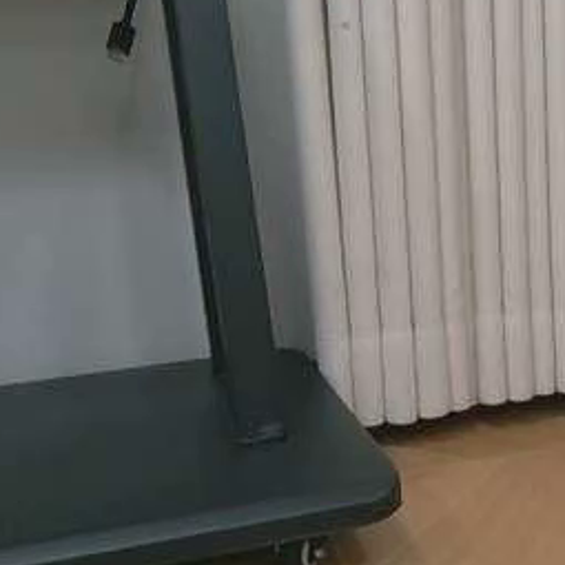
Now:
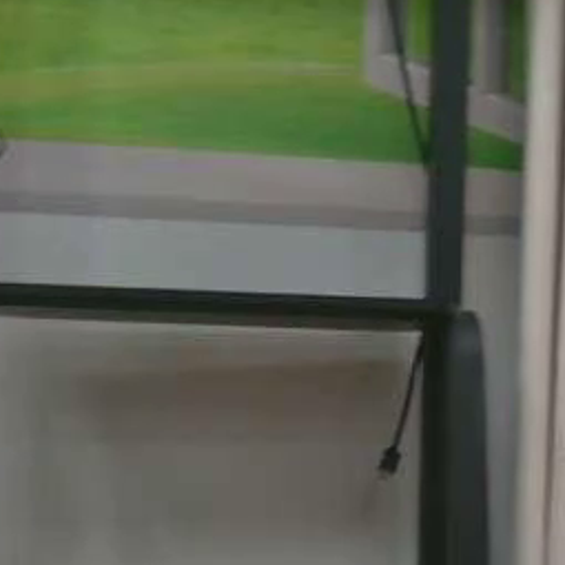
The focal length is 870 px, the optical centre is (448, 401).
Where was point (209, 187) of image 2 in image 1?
out of view
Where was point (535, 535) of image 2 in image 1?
[319, 122]
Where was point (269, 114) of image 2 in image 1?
out of view
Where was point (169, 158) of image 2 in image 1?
out of view
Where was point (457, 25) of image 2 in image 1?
out of view
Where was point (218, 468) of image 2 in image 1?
out of view
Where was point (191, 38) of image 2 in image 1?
out of view
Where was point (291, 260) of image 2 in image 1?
out of view
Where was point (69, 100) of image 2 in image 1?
out of view
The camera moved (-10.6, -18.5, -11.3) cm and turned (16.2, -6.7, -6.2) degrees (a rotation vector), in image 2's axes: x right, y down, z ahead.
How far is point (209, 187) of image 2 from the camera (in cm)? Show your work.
In image 1: out of view, so can't triangulate
Depth ≈ 105.3 cm
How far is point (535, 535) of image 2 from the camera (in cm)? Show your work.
In image 1: (319, 122)
Lens distortion: small
Corrected for the turn = (319, 122) rotated by (-16.2, 6.7, 6.2) degrees = (442, 372)
Parallax in y = 372 - 535 = -163 px
Pixels from centre = 372 - 401 = -29 px
Depth = (focal length · move down - pixels from centre · move ahead) / parallax = (870 · (-18.5) - (-29) · (-11.3)) / (-163) = (-16095 - 327.7) / (-163) = -16422.7 / (-163) = 100.8 cm
